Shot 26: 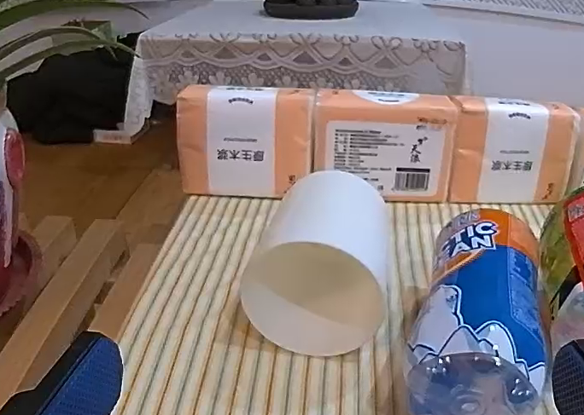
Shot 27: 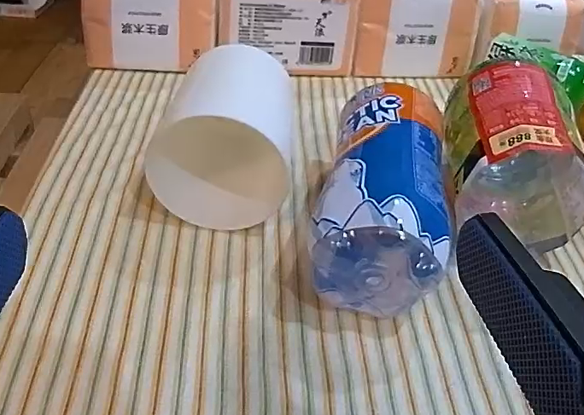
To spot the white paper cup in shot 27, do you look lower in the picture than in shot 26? No.
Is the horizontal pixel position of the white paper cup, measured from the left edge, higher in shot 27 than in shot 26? No.
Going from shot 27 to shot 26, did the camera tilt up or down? Up.
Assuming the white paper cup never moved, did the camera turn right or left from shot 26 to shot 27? Right.
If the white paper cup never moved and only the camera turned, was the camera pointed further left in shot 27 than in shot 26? No.
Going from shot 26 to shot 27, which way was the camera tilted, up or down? Down.
